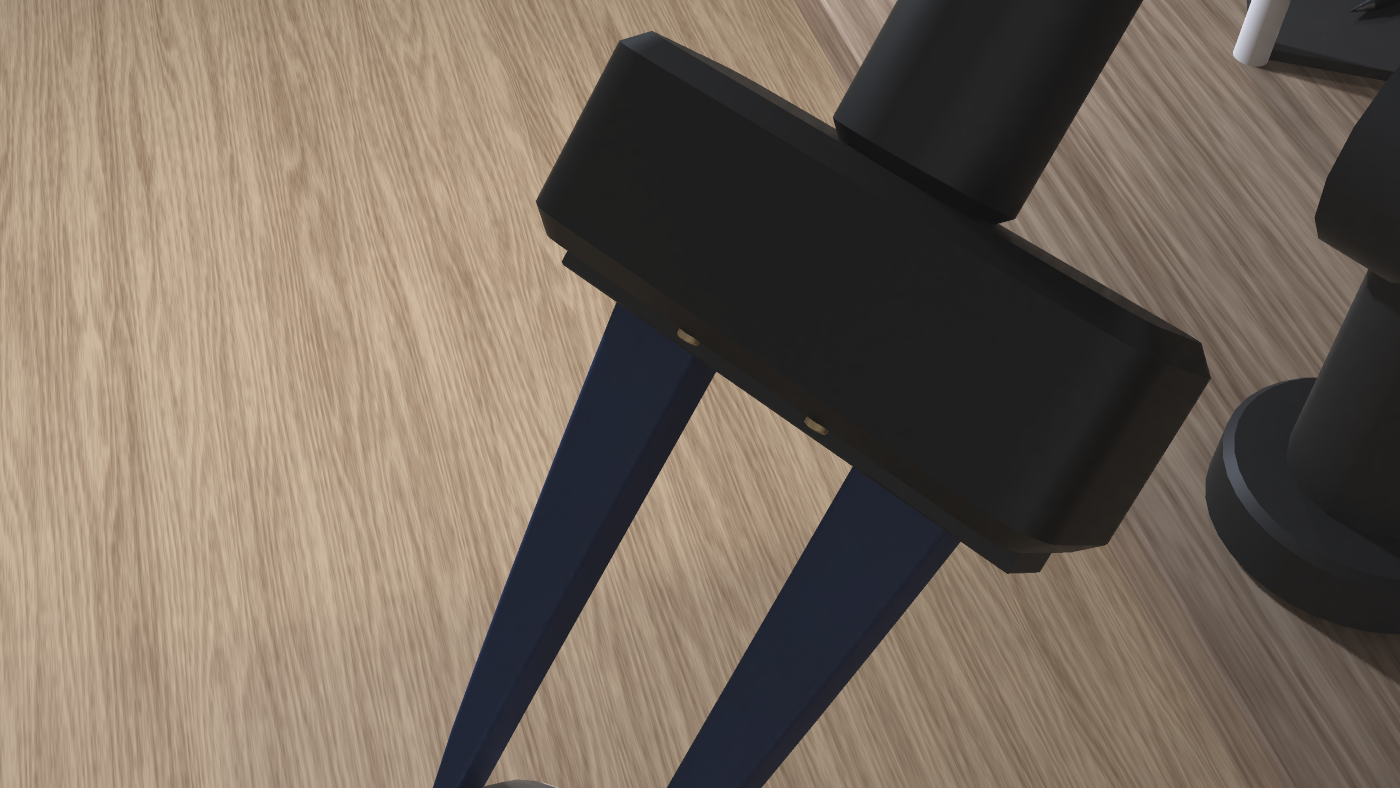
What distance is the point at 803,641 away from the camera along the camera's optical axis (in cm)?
34.9

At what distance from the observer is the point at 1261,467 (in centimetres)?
77.9

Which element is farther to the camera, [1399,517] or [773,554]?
[773,554]

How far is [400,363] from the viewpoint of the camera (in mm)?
1808

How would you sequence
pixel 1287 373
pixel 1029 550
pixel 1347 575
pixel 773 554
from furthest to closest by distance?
pixel 773 554, pixel 1287 373, pixel 1347 575, pixel 1029 550

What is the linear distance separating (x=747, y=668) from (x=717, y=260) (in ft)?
0.271

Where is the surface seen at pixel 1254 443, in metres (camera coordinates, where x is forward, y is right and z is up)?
(0.789, 0.248, -0.022)

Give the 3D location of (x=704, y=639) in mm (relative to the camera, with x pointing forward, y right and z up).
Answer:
(1592, 4, -222)

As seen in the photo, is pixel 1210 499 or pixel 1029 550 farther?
pixel 1210 499

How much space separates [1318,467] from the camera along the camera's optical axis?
75.7 centimetres

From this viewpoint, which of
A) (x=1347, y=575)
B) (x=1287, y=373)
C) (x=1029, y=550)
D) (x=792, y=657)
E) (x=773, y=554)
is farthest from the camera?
(x=773, y=554)

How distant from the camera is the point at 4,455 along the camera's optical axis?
167.1 cm

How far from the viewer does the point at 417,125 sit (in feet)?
6.879

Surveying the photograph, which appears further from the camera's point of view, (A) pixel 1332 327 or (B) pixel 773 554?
(B) pixel 773 554

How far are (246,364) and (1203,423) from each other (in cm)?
117.4

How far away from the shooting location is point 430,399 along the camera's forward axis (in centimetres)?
177.5

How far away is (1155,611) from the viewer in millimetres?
787

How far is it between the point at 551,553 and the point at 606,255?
0.226 ft

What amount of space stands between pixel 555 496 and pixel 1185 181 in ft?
2.264

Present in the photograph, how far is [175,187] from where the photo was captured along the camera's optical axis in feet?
6.477

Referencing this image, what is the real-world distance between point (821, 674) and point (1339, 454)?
46.9cm

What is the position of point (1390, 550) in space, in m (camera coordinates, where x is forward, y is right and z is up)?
(0.750, 0.294, -0.067)

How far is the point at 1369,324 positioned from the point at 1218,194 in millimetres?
282
